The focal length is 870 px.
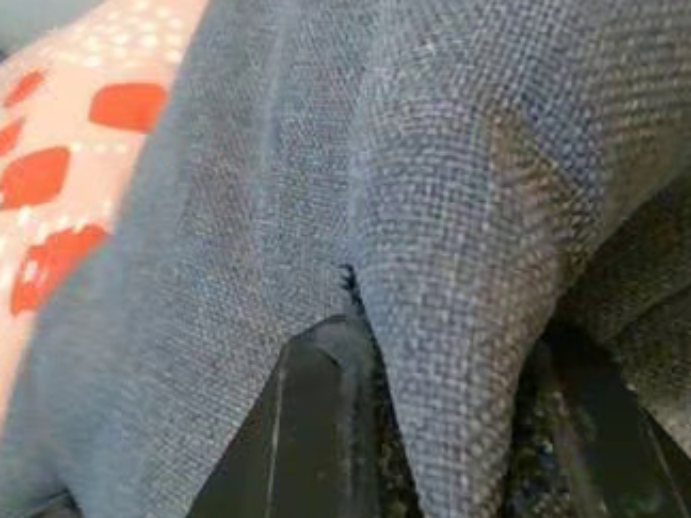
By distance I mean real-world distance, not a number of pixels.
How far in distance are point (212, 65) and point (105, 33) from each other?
1.788 feet

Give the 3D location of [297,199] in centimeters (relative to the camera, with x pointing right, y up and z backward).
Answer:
(-0.6, 0.8, -11.5)

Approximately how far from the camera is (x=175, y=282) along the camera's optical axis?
0.426 feet

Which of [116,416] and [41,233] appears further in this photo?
[41,233]

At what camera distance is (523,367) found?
73 millimetres

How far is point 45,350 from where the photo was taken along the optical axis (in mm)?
193

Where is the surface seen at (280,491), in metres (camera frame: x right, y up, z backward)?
(-0.005, -0.017, -0.063)

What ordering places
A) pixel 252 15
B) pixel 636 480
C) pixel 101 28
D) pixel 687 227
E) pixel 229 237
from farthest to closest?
pixel 101 28 → pixel 252 15 → pixel 229 237 → pixel 687 227 → pixel 636 480

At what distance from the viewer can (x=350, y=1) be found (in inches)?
4.58

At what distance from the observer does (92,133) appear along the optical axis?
1.809 ft

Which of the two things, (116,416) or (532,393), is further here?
(116,416)

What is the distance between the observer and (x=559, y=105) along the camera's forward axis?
74 millimetres

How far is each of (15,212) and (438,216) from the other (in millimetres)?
488

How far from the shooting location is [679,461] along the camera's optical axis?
0.215 ft

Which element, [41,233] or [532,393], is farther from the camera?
[41,233]

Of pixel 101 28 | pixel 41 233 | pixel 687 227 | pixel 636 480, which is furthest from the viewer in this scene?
pixel 101 28

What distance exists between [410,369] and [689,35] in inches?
1.55

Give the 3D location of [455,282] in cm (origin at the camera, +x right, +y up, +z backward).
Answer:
(0.9, -0.2, -6.9)

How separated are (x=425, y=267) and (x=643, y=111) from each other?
0.99 inches

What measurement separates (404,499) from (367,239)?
22 mm

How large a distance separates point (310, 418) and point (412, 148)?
2.4 cm

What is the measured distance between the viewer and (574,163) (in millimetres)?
75

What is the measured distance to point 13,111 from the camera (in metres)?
0.61
